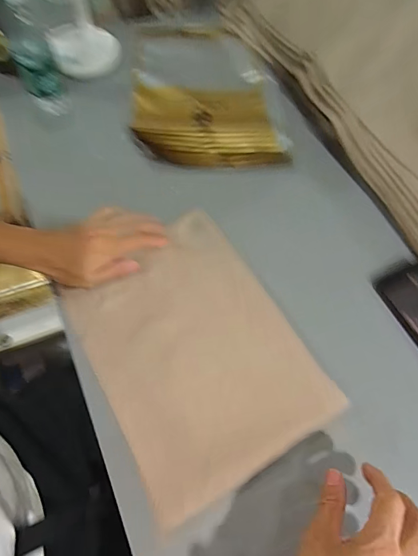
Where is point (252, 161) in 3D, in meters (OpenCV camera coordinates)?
(0.071, -0.192, 0.551)

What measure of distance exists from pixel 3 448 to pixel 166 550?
0.849 feet

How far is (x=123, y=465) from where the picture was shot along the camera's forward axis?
1.072 feet

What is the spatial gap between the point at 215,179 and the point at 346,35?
1.082 feet

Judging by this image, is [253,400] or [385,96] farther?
[385,96]

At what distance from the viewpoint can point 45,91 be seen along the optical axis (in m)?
0.556

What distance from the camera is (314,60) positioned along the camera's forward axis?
1.932 ft

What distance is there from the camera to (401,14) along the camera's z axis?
55.5 cm

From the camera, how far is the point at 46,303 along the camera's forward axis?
31.47 inches

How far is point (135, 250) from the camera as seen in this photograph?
434mm

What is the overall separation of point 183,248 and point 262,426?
0.788ft

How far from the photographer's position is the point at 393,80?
53.7 cm

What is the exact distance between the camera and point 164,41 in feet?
2.346

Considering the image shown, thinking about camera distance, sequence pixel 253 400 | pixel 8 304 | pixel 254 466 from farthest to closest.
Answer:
pixel 8 304 > pixel 253 400 > pixel 254 466

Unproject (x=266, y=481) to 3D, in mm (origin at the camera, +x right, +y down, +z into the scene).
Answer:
(59, 209, 335)

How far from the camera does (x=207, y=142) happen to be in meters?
0.542

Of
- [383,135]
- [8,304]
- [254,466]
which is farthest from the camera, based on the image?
[8,304]

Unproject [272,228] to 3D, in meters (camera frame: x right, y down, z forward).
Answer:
(0.104, -0.081, 0.545)

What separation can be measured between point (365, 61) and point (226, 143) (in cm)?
26.9

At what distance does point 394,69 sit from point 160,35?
474 millimetres

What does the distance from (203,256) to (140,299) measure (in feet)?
0.332

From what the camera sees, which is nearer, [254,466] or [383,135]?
[254,466]

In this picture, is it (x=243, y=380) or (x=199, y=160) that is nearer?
(x=243, y=380)
